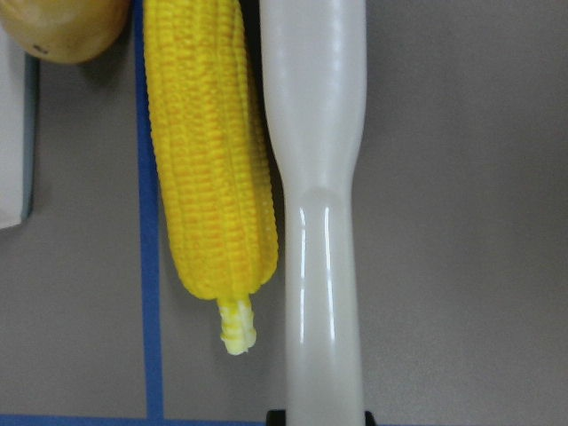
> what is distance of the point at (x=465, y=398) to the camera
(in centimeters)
23.4 centimeters.
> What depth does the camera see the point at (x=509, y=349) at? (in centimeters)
23.0 centimeters.
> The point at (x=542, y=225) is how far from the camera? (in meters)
0.218 meters.
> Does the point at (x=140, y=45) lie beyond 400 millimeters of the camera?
Nope.
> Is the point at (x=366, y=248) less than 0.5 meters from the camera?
Yep.
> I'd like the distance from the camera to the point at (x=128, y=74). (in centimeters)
20.7 centimeters.
